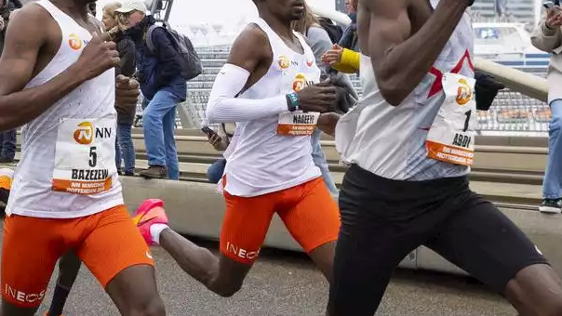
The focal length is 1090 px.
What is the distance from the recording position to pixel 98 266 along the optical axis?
13.5 feet

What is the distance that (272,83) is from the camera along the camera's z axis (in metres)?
5.28

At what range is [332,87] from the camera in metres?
4.85

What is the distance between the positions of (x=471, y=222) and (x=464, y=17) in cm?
70

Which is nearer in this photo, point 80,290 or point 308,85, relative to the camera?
point 308,85

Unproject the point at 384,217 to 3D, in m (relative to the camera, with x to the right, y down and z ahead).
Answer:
(0.34, 0.20, 3.59)

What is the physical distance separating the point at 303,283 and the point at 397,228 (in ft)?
14.9

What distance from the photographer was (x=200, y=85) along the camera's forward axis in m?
18.0

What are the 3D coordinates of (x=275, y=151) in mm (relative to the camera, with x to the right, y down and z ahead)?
(-24, -33, 5137)

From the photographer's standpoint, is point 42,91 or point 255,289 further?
point 255,289

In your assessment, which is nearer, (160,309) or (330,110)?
(160,309)

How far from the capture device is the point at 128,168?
11.4 m

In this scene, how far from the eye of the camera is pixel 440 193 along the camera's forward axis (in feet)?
11.9

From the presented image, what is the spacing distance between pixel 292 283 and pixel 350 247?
4.44 metres

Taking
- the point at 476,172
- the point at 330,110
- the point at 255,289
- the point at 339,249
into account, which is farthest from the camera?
the point at 476,172

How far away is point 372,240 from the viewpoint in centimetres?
359

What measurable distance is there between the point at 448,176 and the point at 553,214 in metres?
3.59

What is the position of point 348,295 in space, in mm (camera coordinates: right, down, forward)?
(224, 456, 3638)

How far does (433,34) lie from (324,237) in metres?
1.78

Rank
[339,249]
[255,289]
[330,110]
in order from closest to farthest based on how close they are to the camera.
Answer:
[339,249], [330,110], [255,289]

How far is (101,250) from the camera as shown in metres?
4.12

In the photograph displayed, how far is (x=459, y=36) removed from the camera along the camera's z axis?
3718 millimetres

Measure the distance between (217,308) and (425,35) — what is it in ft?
13.6
